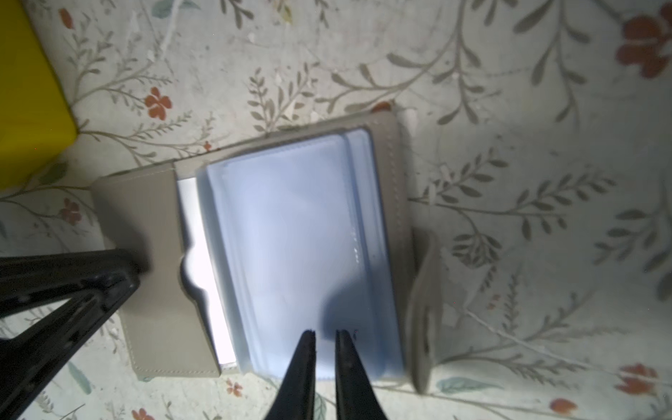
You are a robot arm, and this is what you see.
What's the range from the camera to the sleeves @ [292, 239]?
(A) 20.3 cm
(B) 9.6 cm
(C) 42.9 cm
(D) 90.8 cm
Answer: B
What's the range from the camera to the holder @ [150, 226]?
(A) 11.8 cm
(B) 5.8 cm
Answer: A
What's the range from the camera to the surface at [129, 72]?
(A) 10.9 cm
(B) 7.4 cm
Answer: A
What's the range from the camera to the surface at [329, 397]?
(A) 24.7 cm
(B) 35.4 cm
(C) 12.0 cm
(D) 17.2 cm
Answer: C
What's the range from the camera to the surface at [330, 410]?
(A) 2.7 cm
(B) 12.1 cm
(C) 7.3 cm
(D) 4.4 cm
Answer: B
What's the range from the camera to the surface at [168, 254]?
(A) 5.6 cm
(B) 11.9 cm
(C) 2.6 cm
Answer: B
